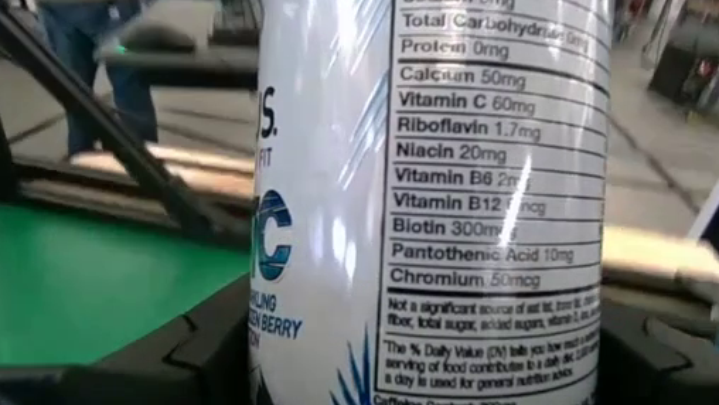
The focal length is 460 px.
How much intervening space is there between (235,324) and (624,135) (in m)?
3.931

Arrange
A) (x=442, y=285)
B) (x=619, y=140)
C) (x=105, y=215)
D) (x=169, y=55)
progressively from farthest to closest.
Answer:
(x=619, y=140) → (x=169, y=55) → (x=105, y=215) → (x=442, y=285)

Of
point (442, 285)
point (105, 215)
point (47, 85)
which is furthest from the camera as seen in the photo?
point (105, 215)

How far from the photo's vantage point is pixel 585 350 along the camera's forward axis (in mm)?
66

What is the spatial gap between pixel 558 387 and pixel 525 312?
0.012 metres

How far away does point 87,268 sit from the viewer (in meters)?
0.393

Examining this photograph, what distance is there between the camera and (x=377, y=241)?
6.0 centimetres

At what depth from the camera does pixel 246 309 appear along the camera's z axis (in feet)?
0.251

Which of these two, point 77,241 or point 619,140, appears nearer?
point 77,241

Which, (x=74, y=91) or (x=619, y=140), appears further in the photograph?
(x=619, y=140)

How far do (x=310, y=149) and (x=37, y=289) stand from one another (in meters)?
0.406

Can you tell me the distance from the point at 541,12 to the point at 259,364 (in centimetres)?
6.4

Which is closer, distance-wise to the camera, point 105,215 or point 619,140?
point 105,215

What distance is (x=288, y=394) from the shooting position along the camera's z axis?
0.210ft

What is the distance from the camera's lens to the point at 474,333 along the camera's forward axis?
0.059 metres

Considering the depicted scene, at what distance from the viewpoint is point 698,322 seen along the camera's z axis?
15.47 inches

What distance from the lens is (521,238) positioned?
0.200ft

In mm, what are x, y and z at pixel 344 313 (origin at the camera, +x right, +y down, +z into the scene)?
(-2, 15, 61)

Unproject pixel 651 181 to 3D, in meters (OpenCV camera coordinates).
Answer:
(1.782, -0.125, 2.766)

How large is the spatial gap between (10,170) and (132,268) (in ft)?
0.598

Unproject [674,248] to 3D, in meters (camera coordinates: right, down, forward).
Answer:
(0.350, 0.051, 0.504)

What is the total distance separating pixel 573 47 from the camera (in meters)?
0.065
